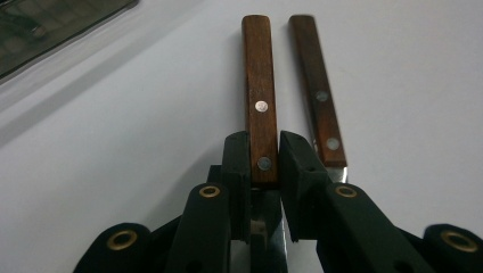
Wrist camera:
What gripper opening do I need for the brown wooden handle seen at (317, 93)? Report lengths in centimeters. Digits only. 1.3
